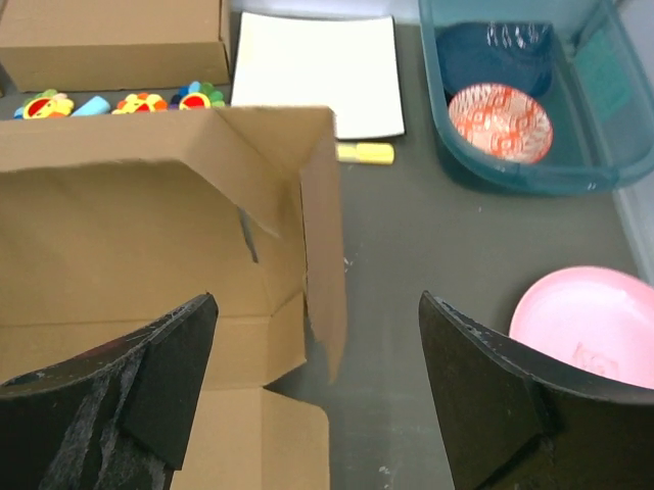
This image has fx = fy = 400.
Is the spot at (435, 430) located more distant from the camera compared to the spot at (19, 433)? yes
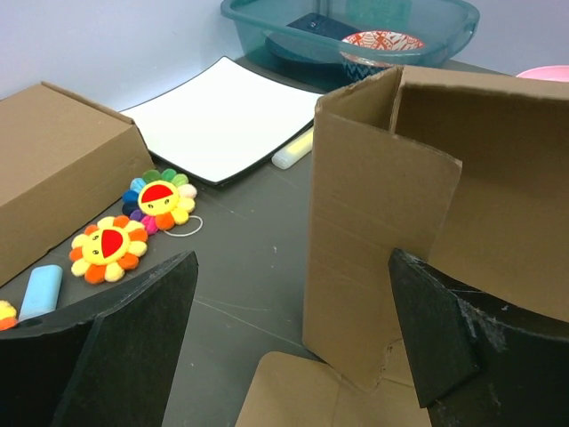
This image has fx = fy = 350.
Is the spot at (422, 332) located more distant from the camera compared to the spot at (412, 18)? no
